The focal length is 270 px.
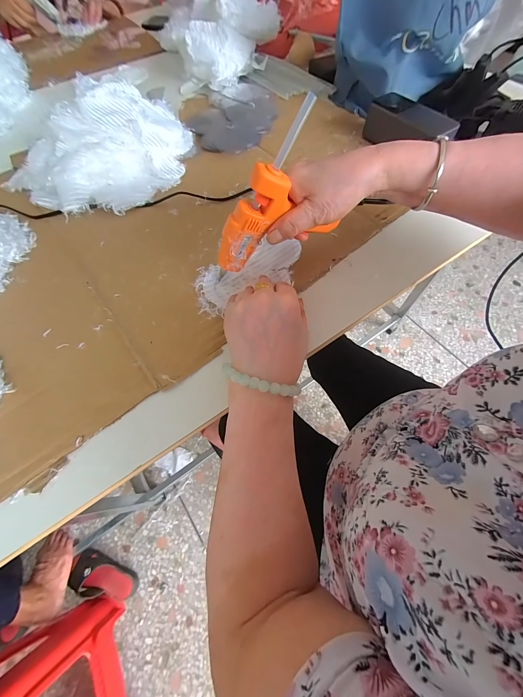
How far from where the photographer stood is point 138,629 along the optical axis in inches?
33.57

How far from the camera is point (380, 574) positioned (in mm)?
143

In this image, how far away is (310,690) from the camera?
0.14 m

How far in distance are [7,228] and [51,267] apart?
3.54 inches

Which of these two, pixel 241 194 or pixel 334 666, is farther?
pixel 241 194

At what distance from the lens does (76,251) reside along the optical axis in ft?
1.20

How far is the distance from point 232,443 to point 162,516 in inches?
36.69

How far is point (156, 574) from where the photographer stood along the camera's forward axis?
898 mm

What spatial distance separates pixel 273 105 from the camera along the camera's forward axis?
0.51 meters

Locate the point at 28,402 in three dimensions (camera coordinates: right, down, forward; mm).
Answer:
(-234, 52, 276)

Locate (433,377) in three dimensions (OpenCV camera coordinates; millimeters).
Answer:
(694, 111, 1077)

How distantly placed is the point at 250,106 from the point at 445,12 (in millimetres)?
310

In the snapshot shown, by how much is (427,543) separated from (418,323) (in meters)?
1.25

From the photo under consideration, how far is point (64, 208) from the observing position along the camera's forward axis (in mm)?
375

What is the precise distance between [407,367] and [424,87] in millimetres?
903

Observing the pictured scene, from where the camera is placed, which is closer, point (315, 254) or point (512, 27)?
point (315, 254)

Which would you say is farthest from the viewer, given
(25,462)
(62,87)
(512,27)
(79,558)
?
(79,558)

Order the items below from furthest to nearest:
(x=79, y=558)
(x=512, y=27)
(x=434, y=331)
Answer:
(x=434, y=331) > (x=79, y=558) > (x=512, y=27)

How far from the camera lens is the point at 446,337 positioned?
3.783 ft

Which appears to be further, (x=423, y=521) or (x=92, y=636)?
(x=92, y=636)

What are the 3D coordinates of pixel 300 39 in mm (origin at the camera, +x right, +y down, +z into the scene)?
(90, -707, 580)

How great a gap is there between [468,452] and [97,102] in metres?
0.64

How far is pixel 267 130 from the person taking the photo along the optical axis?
1.553 ft
